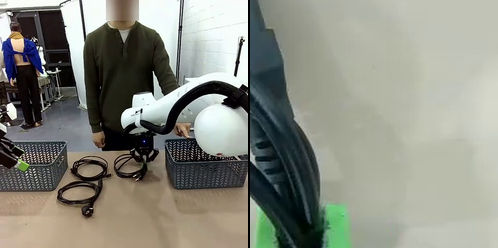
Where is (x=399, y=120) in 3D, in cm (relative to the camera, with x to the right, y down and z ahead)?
(0.8, -0.1, 14.3)

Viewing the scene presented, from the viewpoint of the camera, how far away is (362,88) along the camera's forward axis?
0.138 meters

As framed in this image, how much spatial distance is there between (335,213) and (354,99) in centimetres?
3.5

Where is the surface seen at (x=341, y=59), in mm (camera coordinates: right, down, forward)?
(-10, -19, 134)

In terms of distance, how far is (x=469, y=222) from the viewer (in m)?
0.164

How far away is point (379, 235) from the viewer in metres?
0.163

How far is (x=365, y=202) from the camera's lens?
15.6 cm

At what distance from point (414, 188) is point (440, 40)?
5.3cm

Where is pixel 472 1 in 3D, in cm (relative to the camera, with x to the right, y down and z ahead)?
(2.8, -3.6, 12.8)

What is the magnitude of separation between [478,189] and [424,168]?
2.2cm

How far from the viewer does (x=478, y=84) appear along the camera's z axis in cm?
14.0

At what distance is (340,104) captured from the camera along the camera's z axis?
0.140 meters

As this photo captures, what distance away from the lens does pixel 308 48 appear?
0.431 ft

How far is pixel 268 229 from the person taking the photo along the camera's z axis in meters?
0.119

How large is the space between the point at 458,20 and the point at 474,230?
81 mm

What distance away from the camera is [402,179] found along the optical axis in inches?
6.03
